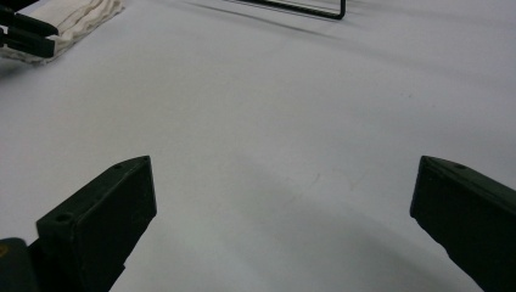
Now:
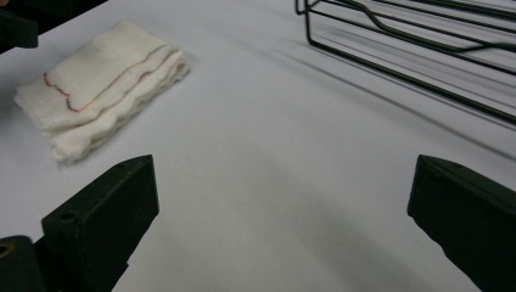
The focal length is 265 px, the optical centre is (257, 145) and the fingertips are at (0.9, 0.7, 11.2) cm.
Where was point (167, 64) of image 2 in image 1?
[105, 1]
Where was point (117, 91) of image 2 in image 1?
[70, 21]
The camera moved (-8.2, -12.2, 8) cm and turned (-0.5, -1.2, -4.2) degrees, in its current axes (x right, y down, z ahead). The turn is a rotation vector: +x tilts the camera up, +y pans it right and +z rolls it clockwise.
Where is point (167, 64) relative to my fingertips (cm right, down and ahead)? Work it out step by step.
Same point in image 1: (105, 1)
Lens distortion: small
Without the rotation = (105, 1) rotated by (0.5, 1.2, 4.2) degrees = (122, -11)
Parallax in y = -11 - 64 = -75 px
Pixels from centre = -11 - 145 = -156 px
Depth = (focal length * move down - pixels from centre * move ahead) / parallax = (265 * (-12.2) - (-156) * 8) / (-75) = (-3233 - (-1248)) / (-75) = -1985 / (-75) = 26.5 cm
Right of the camera = (x - centre x) * depth / focal length = (167 - 257) * 26.5 / 265 = -9.0 cm
Down from the camera = (y - centre y) * depth / focal length = (64 - 145) * 26.5 / 265 = -8.1 cm
Offset = (right, down, depth) - fingertips = (-9.0, -8.1, 26.5) - (0.9, 0.7, 11.2) = (-9.9, -8.8, 15.3) cm
Between the fingers? no
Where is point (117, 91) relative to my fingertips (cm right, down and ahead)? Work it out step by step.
Same point in image 1: (70, 21)
Lens distortion: small
Without the rotation = (70, 21) rotated by (0.5, 1.2, 4.2) degrees = (87, 7)
Parallax in y = 7 - 91 = -84 px
Pixels from centre = 7 - 145 = -138 px
Depth = (focal length * move down - pixels from centre * move ahead) / parallax = (265 * (-12.2) - (-138) * 8) / (-84) = (-3233 - (-1104)) / (-84) = -2129 / (-84) = 25.3 cm
Right of the camera = (x - centre x) * depth / focal length = (117 - 257) * 25.3 / 265 = -13.4 cm
Down from the camera = (y - centre y) * depth / focal length = (91 - 145) * 25.3 / 265 = -5.2 cm
Offset = (right, down, depth) - fingertips = (-13.4, -5.2, 25.3) - (0.9, 0.7, 11.2) = (-14.3, -5.9, 14.1) cm
Between the fingers? no
